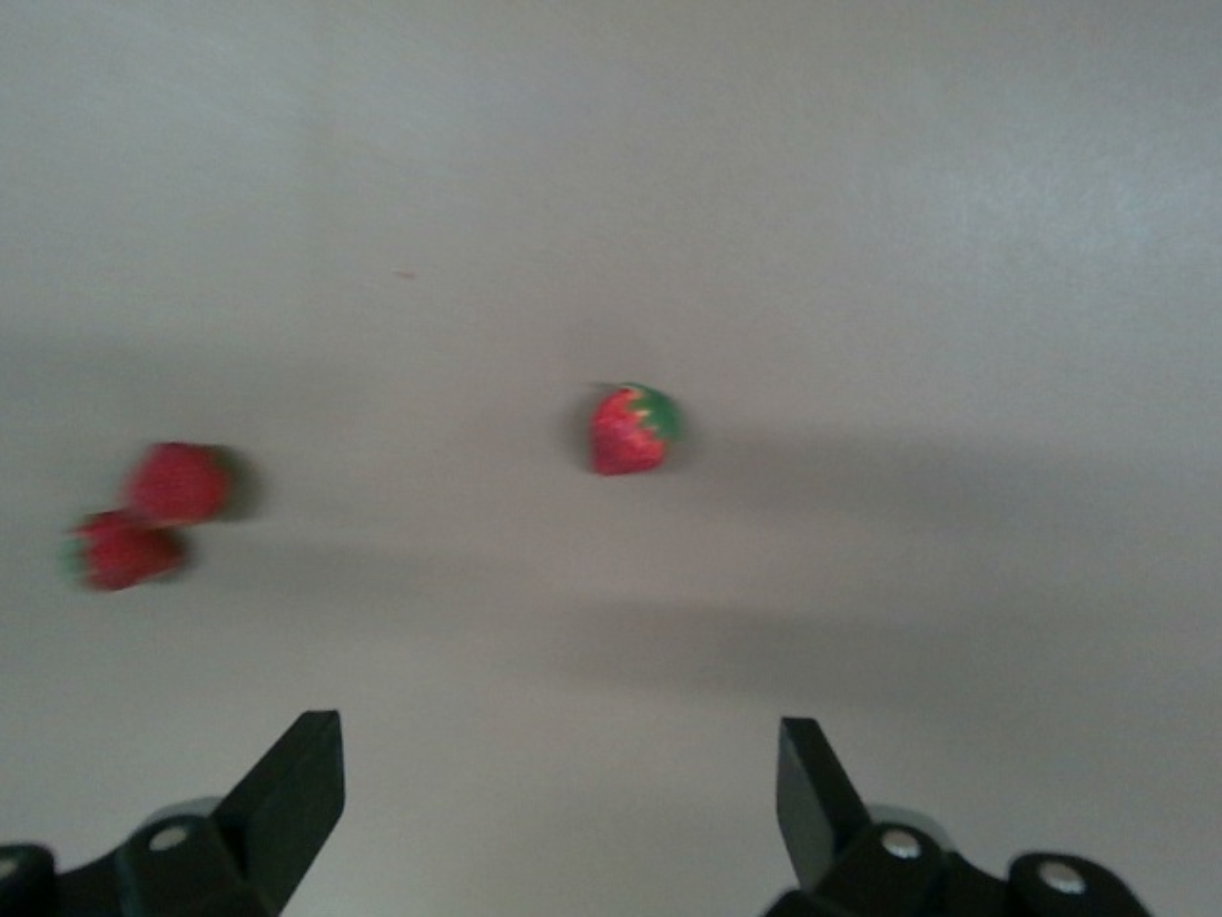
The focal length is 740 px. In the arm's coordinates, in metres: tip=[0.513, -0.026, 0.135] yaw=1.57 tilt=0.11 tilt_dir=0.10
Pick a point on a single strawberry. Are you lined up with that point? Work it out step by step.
Single strawberry: at (631, 428)
Where the gripper would land: (581, 531)
Offset right in the picture ~ 0.019 m
Offset up in the picture ~ 0.046 m
Picture right, in the arm's axes = (cos(yaw), sin(yaw)) = (cos(1.57), sin(1.57)) = (0.001, 1.000)
Picture up, in the arm's axes = (-sin(yaw), cos(yaw)) = (-1.000, 0.001)
Move = offset right * picture right + offset up * picture up = 0.019 * (0.001, 1.000) + 0.046 * (-1.000, 0.001) = (-0.046, 0.019) m
Target = tip + move = (0.513, -0.026) + (-0.046, 0.019) = (0.467, -0.007) m
Length of the move = sqrt((-0.046)**2 + 0.019**2) = 0.050 m
Lined up (within 0.02 m)? 0.050 >= 0.02, so no
